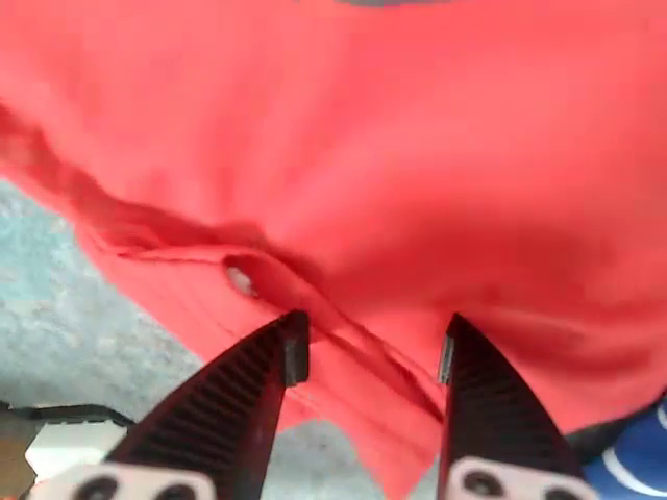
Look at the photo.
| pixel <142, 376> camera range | 7.6in |
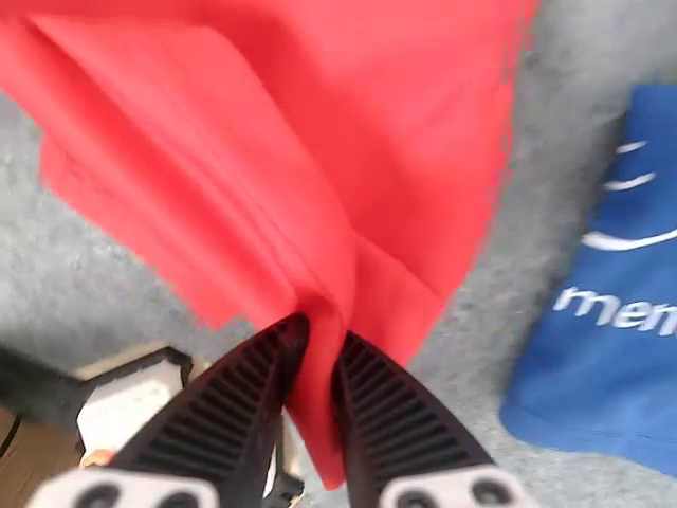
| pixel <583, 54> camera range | 6.7in |
